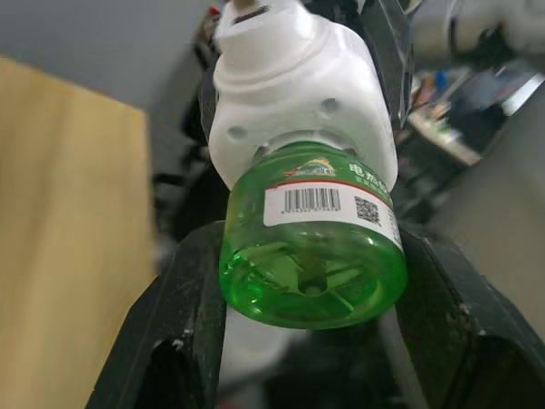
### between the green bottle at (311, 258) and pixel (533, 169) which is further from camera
pixel (533, 169)

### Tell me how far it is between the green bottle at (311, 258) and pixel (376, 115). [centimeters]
~4.1 centimeters

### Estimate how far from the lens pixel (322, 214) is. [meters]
~0.067 meters

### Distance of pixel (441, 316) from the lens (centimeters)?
~6.4 centimeters

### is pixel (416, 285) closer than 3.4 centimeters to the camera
no

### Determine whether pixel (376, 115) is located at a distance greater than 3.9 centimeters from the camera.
yes

